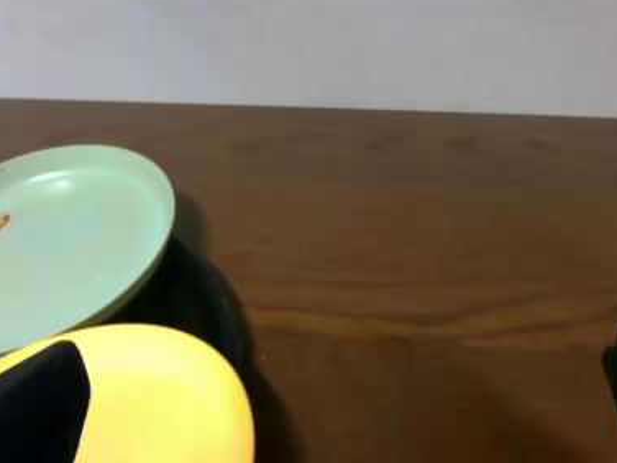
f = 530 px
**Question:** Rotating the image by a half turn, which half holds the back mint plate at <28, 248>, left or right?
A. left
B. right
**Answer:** B

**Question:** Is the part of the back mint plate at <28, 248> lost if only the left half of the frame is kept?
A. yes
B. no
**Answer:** B

